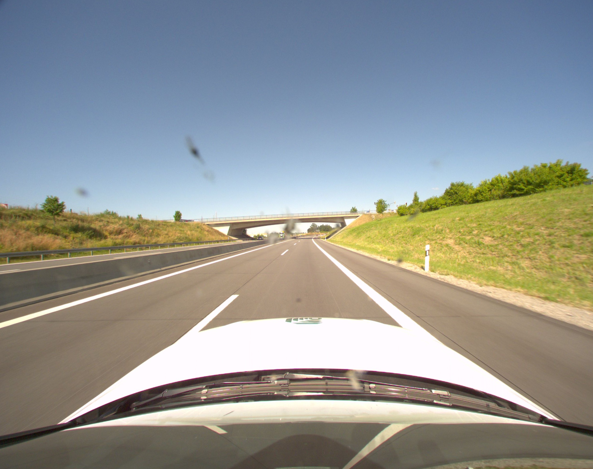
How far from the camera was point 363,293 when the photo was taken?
19.1ft

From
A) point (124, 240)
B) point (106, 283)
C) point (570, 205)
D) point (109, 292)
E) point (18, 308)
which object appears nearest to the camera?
point (18, 308)

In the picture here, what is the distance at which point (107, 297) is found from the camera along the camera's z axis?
559cm

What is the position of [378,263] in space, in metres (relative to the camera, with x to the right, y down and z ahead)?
(4.06, 1.54, 11.51)

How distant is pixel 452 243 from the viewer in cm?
1529

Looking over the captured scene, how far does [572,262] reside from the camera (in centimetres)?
793

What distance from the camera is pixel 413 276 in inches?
309

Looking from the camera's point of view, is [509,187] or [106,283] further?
[509,187]

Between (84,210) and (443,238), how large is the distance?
45.3m

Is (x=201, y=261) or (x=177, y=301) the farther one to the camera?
(x=201, y=261)

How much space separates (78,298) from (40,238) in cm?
2563

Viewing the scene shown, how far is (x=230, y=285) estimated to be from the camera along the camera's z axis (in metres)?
6.75

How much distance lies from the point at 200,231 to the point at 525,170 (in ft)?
204

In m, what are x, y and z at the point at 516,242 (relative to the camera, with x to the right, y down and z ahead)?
(10.70, 0.47, 10.97)

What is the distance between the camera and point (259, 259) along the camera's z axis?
553 inches

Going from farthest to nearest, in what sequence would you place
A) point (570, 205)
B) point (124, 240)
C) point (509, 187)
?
1. point (124, 240)
2. point (509, 187)
3. point (570, 205)

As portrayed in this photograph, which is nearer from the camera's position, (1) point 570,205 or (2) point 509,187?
(1) point 570,205

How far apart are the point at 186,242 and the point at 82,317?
37958mm

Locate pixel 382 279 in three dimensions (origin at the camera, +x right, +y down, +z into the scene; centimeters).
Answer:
(272, 152, 742)

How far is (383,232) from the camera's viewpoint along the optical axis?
3309 cm

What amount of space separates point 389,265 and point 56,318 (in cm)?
1098

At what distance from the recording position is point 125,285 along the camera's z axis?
6987 millimetres

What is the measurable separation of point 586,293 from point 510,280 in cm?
182
